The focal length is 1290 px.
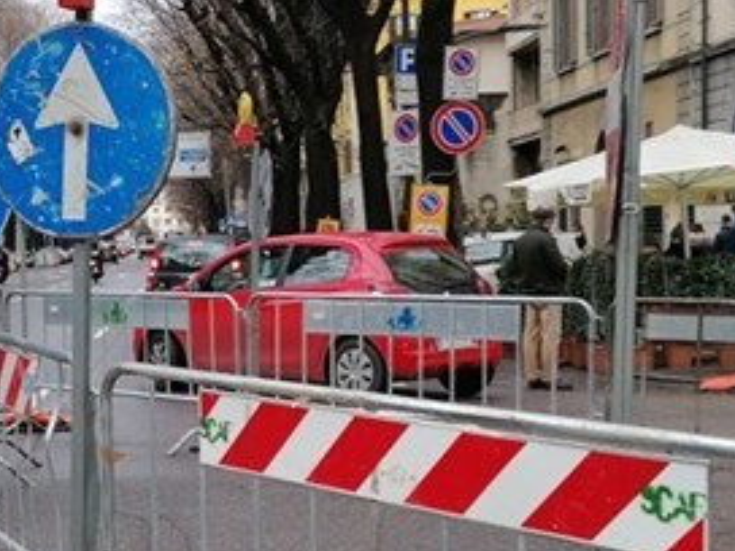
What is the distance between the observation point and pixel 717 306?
368 inches

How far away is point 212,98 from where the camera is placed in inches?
1826

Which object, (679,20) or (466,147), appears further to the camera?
(679,20)

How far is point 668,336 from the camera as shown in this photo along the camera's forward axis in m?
9.59

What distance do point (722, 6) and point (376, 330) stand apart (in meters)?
15.9

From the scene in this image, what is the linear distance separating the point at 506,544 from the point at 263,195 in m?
6.73

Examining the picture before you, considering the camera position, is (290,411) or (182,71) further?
(182,71)

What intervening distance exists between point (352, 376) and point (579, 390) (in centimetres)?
227

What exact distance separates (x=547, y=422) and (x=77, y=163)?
1.82 metres

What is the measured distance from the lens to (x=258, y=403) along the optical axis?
402cm

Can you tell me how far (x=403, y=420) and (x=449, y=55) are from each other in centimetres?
1161

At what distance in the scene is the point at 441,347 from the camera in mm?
9951

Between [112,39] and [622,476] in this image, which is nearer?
[622,476]

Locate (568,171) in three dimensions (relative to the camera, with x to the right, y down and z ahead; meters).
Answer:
(2.20, -1.16, 14.95)

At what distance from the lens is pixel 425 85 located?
15.9 meters

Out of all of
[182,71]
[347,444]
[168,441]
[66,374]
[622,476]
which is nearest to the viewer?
[622,476]

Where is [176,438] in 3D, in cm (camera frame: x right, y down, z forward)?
(-136, 117, 920)

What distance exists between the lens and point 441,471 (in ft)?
11.7

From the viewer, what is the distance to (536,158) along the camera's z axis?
126ft

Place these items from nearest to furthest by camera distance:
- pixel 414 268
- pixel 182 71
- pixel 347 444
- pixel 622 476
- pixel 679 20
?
pixel 622 476
pixel 347 444
pixel 414 268
pixel 679 20
pixel 182 71

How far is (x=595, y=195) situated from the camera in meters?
17.2

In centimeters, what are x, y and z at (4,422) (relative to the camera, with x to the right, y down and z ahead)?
(-189, 77, 656)

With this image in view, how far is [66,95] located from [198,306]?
6819 millimetres
